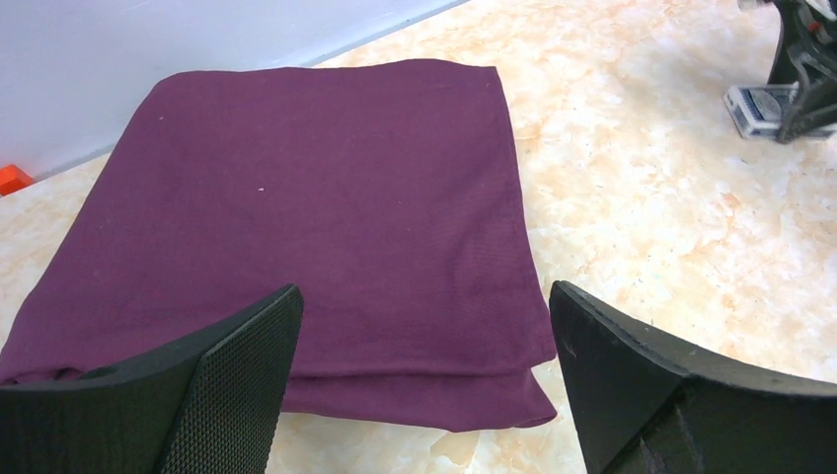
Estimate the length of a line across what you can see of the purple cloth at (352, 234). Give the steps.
Real size ≈ 35.9 cm
Edges: (83, 206), (530, 254)
Apparent size = sqrt((530 - 83)^2 + (254 - 206)^2) = 450 px
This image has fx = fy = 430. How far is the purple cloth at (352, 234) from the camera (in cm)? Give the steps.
Depth = focal length * real size / apparent size = 430 * 35.9 / 450 = 34.3 cm
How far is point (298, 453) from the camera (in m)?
0.32
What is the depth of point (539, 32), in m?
0.56
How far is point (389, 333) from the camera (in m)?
0.29
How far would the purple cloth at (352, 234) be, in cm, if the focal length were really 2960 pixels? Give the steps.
Depth = focal length * real size / apparent size = 2960 * 35.9 / 450 = 236.1 cm
